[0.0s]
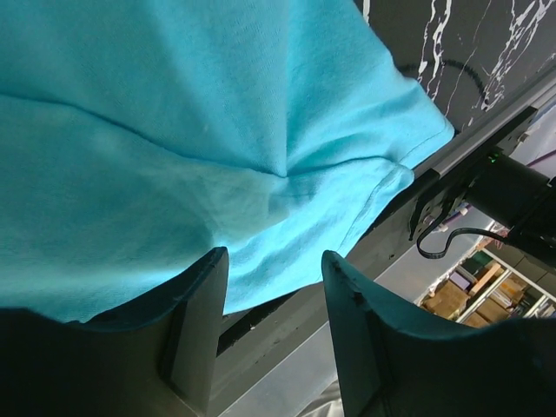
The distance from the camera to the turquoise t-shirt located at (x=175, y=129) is 10.8 cm.
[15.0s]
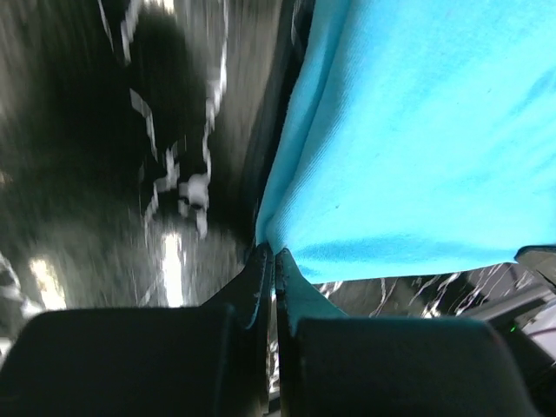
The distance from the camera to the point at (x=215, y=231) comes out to 13.7 cm.
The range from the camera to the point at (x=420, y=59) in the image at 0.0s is 18.4 cm.
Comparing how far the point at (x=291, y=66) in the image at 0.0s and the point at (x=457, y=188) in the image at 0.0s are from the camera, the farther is the point at (x=457, y=188) in the image at 0.0s.
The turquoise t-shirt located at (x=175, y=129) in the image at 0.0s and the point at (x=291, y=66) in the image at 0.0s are 4.7 cm apart.
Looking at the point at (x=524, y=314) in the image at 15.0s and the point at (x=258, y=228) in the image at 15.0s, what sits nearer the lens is the point at (x=258, y=228) in the image at 15.0s.
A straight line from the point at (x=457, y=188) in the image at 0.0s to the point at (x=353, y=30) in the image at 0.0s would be 28.6 cm long.
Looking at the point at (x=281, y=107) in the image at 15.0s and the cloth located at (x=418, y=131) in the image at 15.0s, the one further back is the cloth located at (x=418, y=131) in the image at 15.0s.
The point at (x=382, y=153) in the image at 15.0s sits 13.8 cm from the camera.
